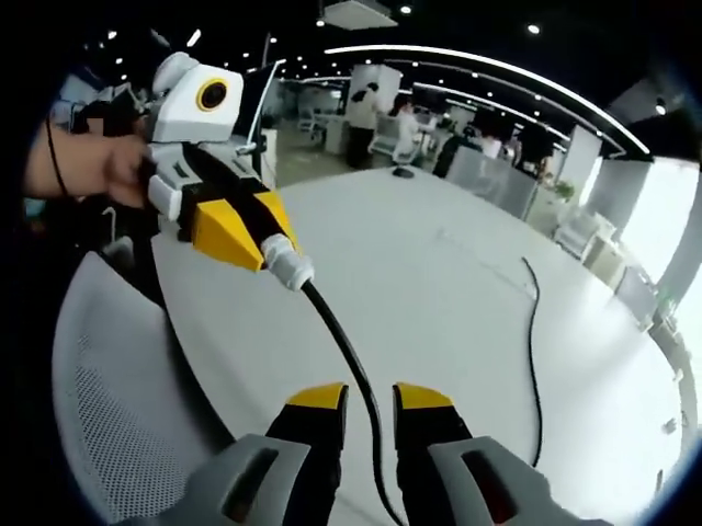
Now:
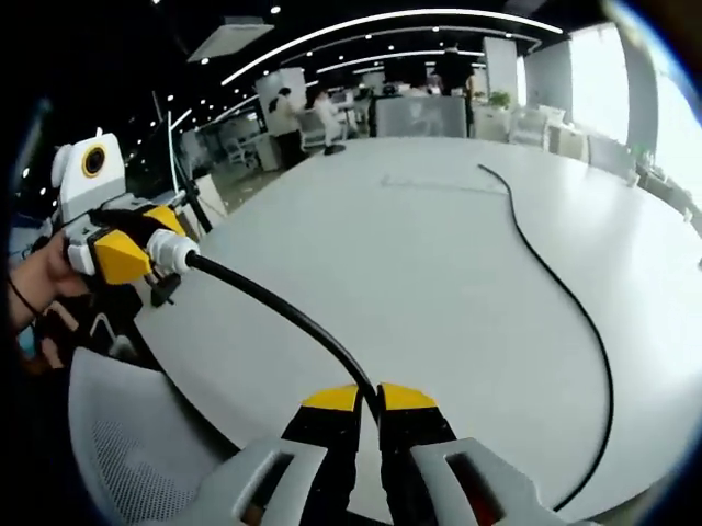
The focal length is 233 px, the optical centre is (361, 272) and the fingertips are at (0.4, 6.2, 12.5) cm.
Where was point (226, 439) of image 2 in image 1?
[208, 404]
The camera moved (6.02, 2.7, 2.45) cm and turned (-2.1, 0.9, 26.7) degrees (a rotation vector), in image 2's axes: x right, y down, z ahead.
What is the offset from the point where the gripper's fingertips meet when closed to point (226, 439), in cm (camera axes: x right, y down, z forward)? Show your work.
Same point in image 1: (208, 404)
Lens distortion: too large to triangulate
Depth ≈ 17.7 cm
Right of the camera ≈ -15.2 cm
Down from the camera ≈ 18.9 cm
Offset = (right, down, depth) - fingertips = (-15.2, 18.9, 17.7) - (0.4, 6.2, 12.5) = (-15.6, 12.7, 5.2) cm
Between the fingers? no
